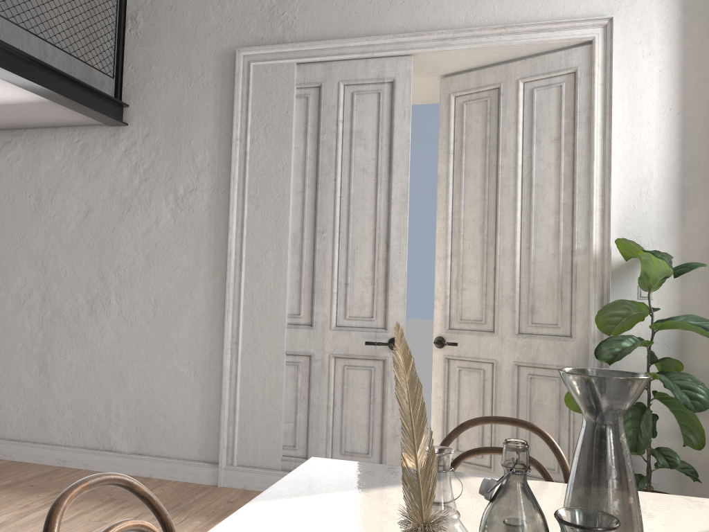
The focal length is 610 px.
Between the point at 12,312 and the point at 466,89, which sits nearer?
the point at 466,89

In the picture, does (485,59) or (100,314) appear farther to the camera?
(100,314)

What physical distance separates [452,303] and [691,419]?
61.2 inches

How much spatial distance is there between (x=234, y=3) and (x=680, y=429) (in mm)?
3797

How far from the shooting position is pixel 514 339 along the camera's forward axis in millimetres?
3802

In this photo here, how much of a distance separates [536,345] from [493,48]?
1836mm

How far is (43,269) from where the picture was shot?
4.54 meters

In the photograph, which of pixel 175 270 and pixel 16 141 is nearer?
pixel 175 270

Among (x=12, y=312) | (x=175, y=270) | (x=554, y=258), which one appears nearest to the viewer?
(x=554, y=258)

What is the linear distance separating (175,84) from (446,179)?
6.61 ft

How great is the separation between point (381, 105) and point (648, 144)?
1.60m

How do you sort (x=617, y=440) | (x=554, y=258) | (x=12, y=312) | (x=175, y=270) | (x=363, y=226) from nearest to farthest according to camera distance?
(x=617, y=440)
(x=554, y=258)
(x=363, y=226)
(x=175, y=270)
(x=12, y=312)

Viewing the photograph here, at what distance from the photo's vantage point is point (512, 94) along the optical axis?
3903 millimetres

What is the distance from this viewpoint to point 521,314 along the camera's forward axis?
380 cm

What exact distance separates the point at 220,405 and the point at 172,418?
378 millimetres

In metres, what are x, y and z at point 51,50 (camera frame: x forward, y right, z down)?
(4.63, -2.28, -1.66)

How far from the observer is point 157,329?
168 inches

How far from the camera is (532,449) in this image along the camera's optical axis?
371 centimetres

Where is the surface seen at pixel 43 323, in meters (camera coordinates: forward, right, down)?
(4.51, -2.28, 0.39)

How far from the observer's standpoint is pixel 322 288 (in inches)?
156

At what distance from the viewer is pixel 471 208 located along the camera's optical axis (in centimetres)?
407

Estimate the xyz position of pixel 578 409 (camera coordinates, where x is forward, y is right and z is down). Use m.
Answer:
(3.32, 1.21, 0.75)

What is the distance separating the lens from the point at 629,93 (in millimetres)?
3525
